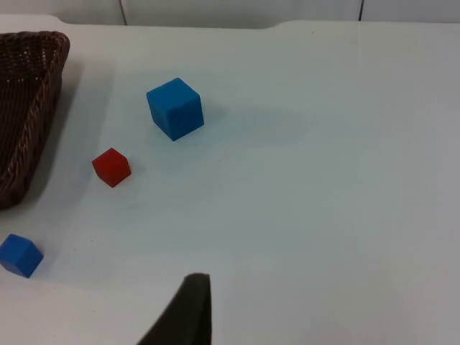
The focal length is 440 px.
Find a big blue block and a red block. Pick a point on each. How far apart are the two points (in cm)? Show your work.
Big blue block: pixel (175, 104), depth: about 52.6 cm
Red block: pixel (111, 165), depth: about 49.9 cm
Offset in the image plane: about 10.2 cm
Depth offset = 52.6 - 49.9 = 2.7 cm
Straight-line distance = sqrt(offset in the image plane^2 + depth offset^2) = sqrt(10.2^2 + 2.7^2) = 10.6 cm
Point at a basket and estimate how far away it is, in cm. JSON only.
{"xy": [32, 57], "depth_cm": 63.0}
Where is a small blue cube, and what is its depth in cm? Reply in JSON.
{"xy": [19, 255], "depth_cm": 42.8}
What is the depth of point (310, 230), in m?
0.46
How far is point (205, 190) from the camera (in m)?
0.50
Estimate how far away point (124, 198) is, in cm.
50.2
